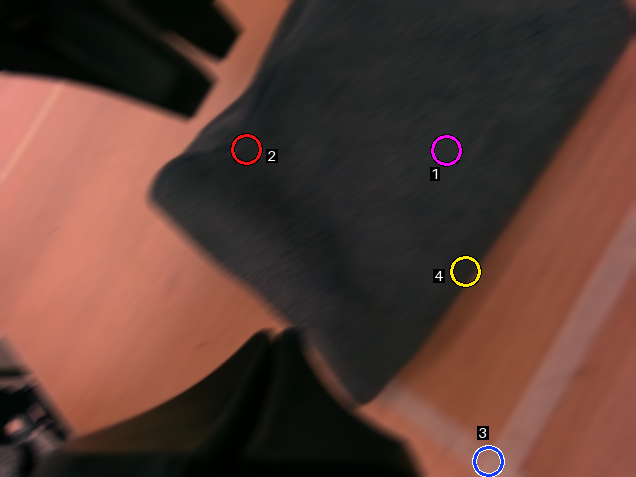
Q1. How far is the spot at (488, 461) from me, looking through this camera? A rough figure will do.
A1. Roughly 182mm.

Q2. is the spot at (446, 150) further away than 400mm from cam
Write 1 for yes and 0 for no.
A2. 0

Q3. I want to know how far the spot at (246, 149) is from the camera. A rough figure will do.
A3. Roughly 251mm.

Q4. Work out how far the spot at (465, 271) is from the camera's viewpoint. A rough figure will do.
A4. Roughly 193mm.

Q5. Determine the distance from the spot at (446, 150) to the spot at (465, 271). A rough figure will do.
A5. Roughly 68mm.

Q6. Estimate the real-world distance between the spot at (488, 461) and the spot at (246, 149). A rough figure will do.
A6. Roughly 220mm.

